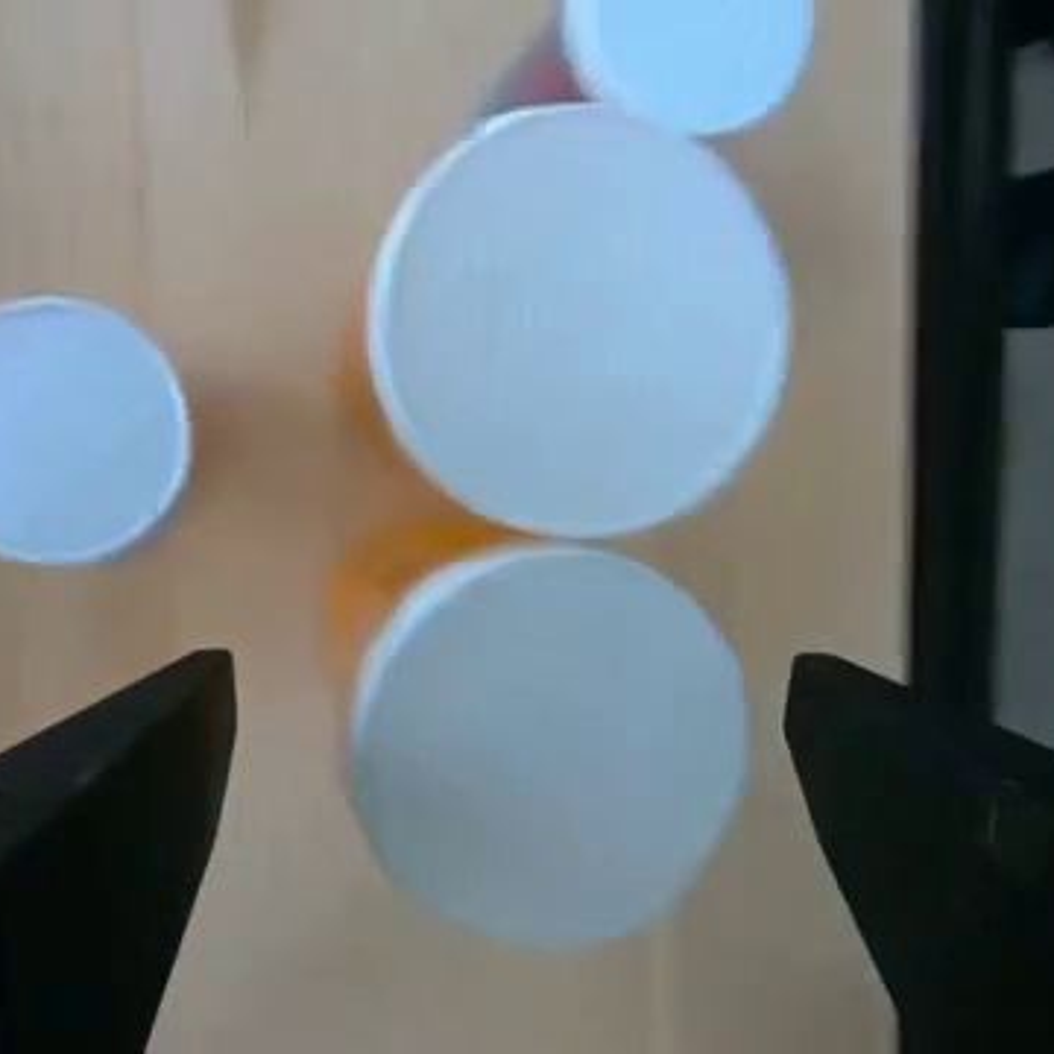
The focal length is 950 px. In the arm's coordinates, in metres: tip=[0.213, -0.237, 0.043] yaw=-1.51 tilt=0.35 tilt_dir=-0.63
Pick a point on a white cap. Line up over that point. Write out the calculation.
White cap: pixel (45, 414)
Where the gripper would land: (532, 699)
Offset right in the picture: about -0.050 m
Offset up in the picture: about 0.032 m
Picture right, in the arm's axes = (cos(yaw), sin(yaw)) = (cos(-1.51), sin(-1.51)) = (0.061, -0.998)
Picture up, in the arm's axes = (-sin(yaw), cos(yaw)) = (0.998, 0.061)
Move = offset right * picture right + offset up * picture up = -0.050 * (0.061, -0.998) + 0.032 * (0.998, 0.061) = (0.029, 0.052) m
New position = tip + move = (0.213, -0.237) + (0.029, 0.052) = (0.242, -0.185) m
Length of the move = sqrt(0.029^2 + 0.052^2) = 0.060 m
Lined up before moving (within 0.02 m)? 0.060 >= 0.02, so no
